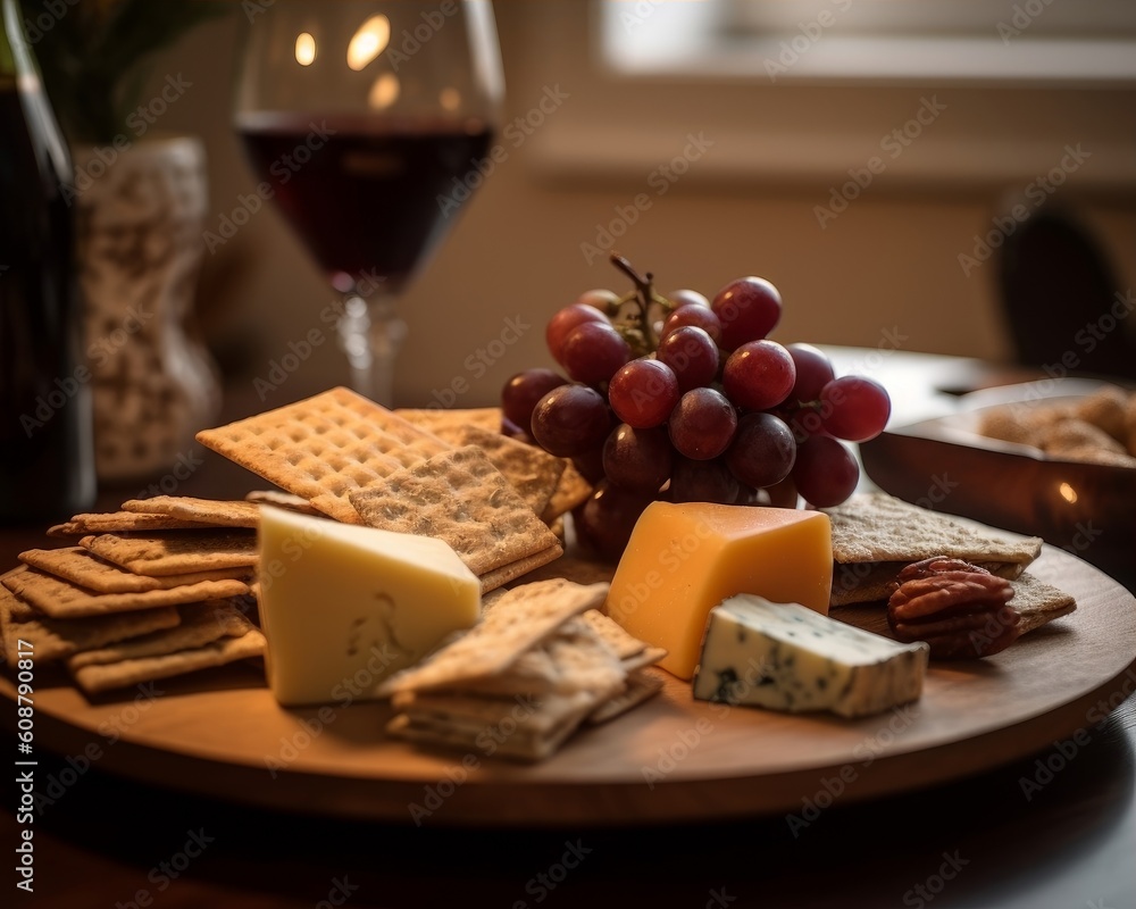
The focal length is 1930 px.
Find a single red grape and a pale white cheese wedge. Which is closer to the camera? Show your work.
Single red grape: at (570, 420), depth ≈ 57.0 cm
Pale white cheese wedge: at (803, 661), depth ≈ 48.0 cm
Compare the depths: 48.0 < 57.0
Closer: pale white cheese wedge
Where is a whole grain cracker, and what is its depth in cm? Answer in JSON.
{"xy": [324, 447], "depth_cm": 56.9}
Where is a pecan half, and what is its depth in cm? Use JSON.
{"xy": [953, 609], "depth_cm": 51.8}
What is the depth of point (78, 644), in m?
0.482
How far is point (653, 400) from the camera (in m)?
0.554
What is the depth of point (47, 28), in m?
0.728
